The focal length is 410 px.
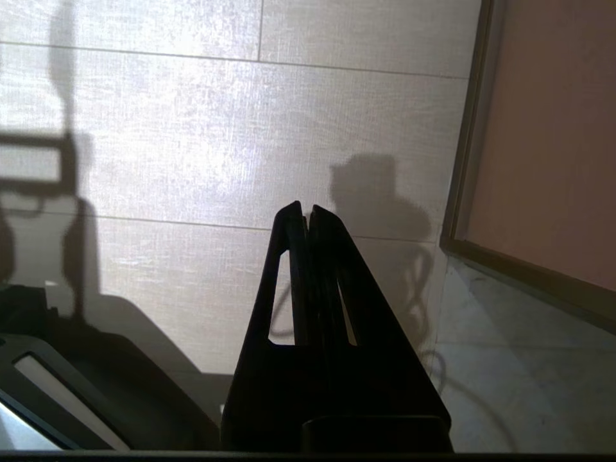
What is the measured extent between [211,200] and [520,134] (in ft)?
1.092

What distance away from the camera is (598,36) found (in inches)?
12.50

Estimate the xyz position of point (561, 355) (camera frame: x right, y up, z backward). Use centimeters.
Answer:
(33.3, -16.3, -57.3)

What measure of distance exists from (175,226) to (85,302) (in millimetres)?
154

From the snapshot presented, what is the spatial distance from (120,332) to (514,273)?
17.79 inches

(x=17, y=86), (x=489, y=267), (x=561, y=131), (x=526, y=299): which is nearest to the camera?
(x=561, y=131)

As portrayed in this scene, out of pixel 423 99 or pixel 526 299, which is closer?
pixel 423 99

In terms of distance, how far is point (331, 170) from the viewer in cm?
50.4

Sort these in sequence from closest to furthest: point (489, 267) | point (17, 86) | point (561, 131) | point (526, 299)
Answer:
point (561, 131) → point (489, 267) → point (17, 86) → point (526, 299)

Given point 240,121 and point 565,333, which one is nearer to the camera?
point 240,121

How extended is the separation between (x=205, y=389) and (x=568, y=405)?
0.487 meters

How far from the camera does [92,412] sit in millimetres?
333

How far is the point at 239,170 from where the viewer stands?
1.630ft

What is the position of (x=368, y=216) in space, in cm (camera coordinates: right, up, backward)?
(7.3, 1.8, -51.5)

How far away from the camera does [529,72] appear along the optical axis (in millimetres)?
398

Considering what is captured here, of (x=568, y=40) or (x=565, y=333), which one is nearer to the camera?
(x=568, y=40)

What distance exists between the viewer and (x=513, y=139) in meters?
0.415

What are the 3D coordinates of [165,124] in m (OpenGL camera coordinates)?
(-0.168, 0.126, -0.483)

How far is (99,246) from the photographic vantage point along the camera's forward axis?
1.639 ft

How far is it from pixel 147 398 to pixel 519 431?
0.494m

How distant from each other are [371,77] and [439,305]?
0.289 meters

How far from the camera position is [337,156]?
1.647 ft

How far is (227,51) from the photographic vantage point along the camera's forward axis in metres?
0.475
